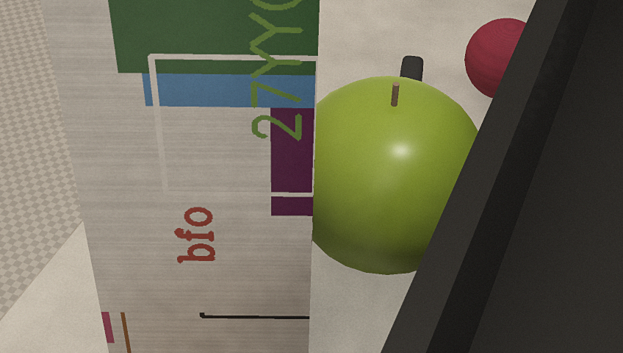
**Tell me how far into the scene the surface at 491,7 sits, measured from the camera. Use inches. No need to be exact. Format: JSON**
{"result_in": 23}

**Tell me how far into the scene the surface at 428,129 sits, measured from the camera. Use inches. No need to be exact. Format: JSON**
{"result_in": 15}

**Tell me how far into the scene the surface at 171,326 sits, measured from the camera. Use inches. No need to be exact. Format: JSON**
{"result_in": 13}

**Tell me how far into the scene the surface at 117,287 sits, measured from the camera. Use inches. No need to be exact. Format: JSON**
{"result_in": 13}

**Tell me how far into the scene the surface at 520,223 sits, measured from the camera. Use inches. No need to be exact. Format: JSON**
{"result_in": 18}

